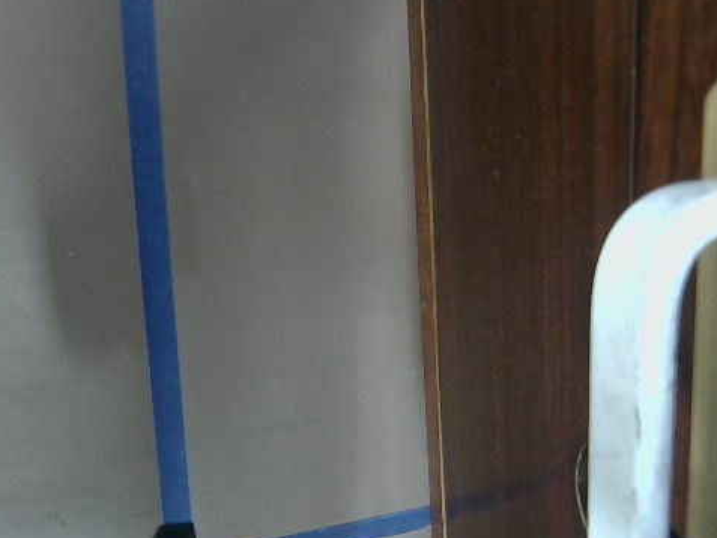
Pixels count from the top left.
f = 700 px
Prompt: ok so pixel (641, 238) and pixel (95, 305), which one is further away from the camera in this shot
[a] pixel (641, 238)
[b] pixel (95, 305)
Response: b

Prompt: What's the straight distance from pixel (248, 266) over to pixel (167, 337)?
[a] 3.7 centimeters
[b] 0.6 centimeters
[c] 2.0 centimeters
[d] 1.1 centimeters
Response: a

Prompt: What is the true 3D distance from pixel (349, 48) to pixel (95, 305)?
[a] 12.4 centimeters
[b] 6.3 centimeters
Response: a

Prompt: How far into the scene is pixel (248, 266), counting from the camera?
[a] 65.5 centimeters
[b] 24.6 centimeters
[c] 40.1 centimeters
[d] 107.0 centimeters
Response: b

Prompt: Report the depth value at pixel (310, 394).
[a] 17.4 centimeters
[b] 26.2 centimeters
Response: b

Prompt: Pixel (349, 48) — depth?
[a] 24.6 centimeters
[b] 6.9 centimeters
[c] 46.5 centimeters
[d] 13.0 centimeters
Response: a

